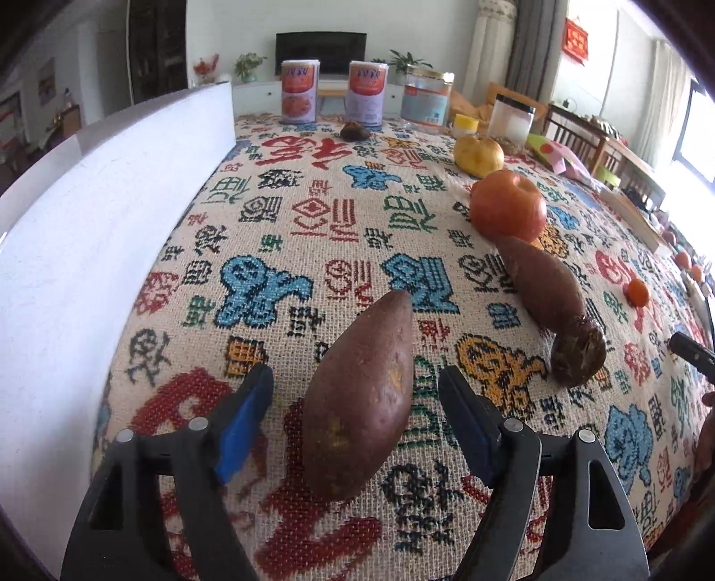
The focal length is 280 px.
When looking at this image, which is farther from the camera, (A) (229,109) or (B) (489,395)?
(A) (229,109)

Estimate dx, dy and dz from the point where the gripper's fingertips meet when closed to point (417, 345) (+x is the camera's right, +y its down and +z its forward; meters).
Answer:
(0.033, -0.009, 0.010)

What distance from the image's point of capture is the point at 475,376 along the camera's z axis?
13.0cm

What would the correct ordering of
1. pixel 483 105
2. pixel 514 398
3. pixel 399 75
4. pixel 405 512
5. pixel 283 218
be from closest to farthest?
pixel 405 512
pixel 514 398
pixel 283 218
pixel 483 105
pixel 399 75

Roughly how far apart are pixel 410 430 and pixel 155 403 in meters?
0.124

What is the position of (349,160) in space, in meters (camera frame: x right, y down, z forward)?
(-0.006, -0.159, 0.296)

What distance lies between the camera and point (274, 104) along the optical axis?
213.2 centimetres

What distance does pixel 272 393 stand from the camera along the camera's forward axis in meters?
0.112

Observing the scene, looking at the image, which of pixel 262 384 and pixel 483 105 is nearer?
pixel 262 384

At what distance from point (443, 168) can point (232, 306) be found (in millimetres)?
290

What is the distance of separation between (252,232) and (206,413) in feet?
0.440

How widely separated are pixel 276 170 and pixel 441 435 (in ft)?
0.916

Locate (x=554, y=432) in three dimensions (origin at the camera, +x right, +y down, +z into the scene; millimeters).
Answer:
(108, 74, 106)

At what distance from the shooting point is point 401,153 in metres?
0.328

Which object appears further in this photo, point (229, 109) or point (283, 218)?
point (229, 109)

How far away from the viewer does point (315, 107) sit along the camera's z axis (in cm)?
39.6

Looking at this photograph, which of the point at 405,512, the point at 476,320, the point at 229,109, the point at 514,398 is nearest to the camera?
the point at 405,512

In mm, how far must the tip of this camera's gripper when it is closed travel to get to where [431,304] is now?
63

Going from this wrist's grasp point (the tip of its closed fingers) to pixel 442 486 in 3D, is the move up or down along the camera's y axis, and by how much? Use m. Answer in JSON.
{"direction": "down", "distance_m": 0.047}

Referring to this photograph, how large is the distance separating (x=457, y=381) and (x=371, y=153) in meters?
0.311

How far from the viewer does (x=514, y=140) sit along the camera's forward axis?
1.356 ft

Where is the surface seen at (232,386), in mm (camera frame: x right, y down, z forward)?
(-58, 43, 117)

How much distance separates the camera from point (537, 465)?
50 mm

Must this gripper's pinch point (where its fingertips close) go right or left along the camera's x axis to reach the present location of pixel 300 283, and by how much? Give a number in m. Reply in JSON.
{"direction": "left", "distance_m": 0.032}

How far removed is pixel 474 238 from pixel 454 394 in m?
0.159

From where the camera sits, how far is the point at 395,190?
0.252m

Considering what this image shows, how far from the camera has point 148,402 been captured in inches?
4.04
